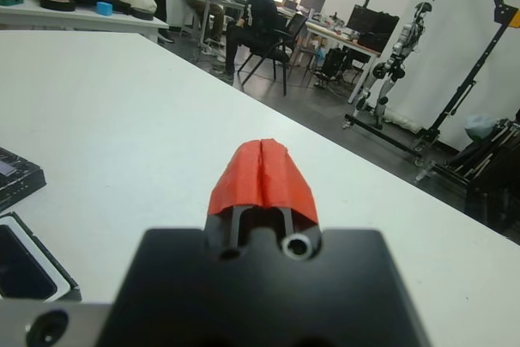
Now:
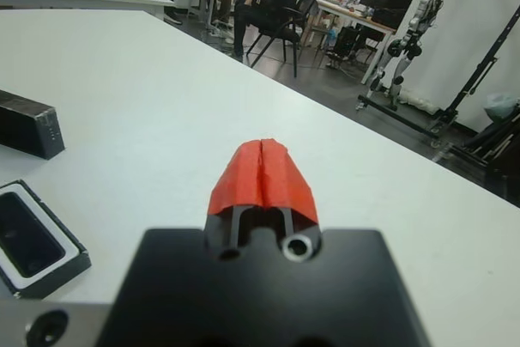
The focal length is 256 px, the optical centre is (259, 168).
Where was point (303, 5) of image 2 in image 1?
[293, 27]
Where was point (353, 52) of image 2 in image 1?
[340, 73]
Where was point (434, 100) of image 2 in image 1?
[417, 119]
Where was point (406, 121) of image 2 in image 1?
[391, 140]
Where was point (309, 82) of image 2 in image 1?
[298, 100]
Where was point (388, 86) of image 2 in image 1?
[373, 105]
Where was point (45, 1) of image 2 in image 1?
[39, 20]
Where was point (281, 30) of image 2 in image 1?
[271, 51]
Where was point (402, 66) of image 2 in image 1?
[386, 87]
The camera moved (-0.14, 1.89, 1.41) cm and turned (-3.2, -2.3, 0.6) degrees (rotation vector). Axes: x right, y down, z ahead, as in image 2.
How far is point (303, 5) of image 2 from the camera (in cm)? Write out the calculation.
In image 1: (293, 27)
Lens distortion: small
Without the rotation = (293, 27) rotated by (3.2, 2.3, -0.6) degrees = (303, 6)
Parallax in y = 6 - 5 = 1 px, too small to triangulate
Depth ~ 318.7 cm
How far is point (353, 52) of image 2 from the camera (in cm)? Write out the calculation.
In image 1: (340, 73)
Lens distortion: small
Without the rotation = (340, 73) rotated by (3.2, 2.3, -0.6) degrees = (352, 54)
Parallax in y = 54 - 52 = 2 px, too small to triangulate
Depth ~ 469.2 cm
